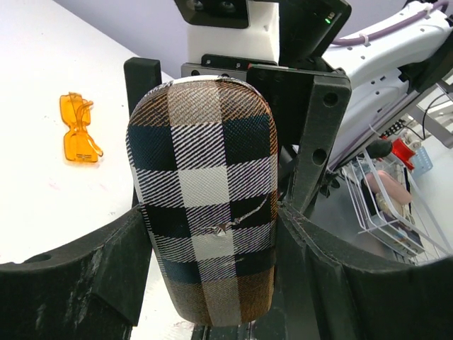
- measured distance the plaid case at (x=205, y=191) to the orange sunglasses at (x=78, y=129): 0.409 m
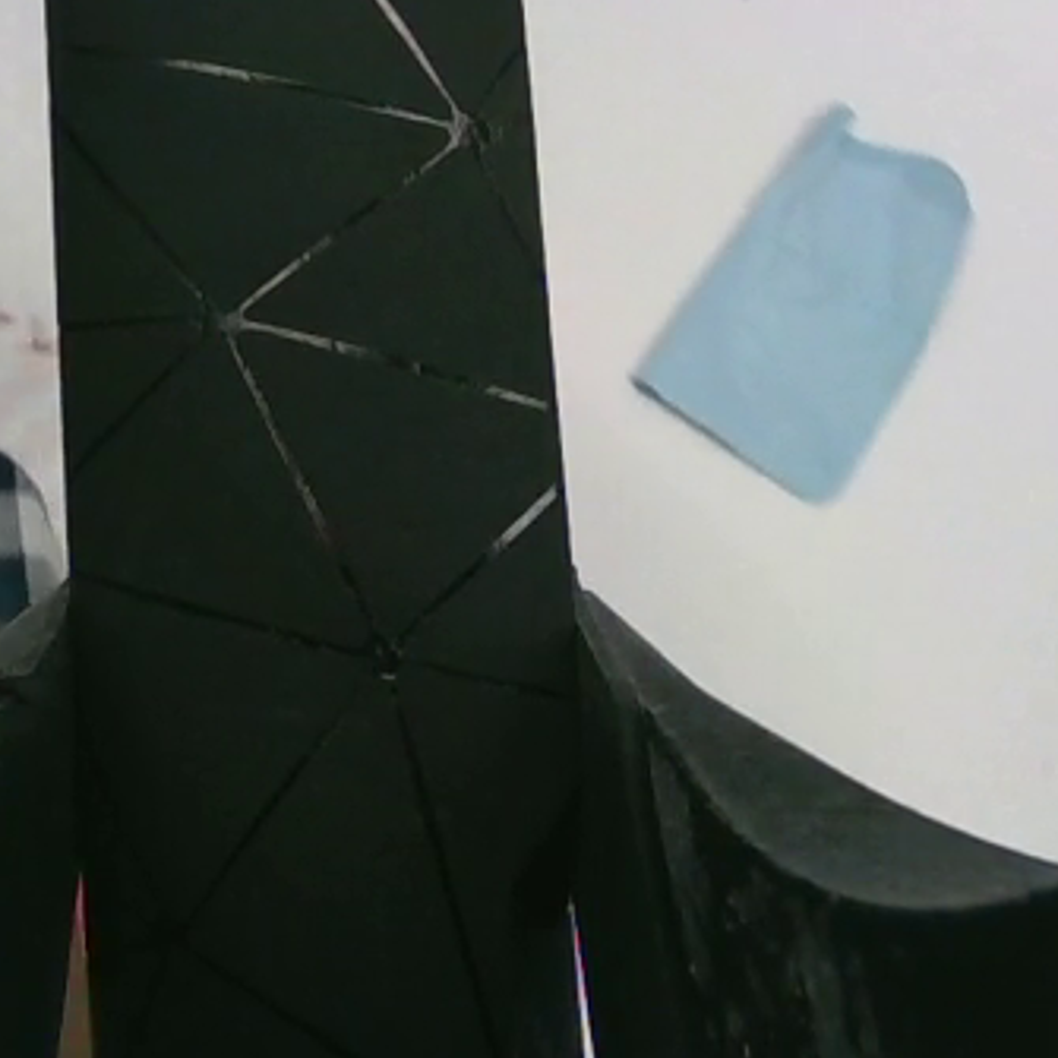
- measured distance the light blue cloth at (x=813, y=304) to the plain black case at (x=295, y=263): 0.303 m
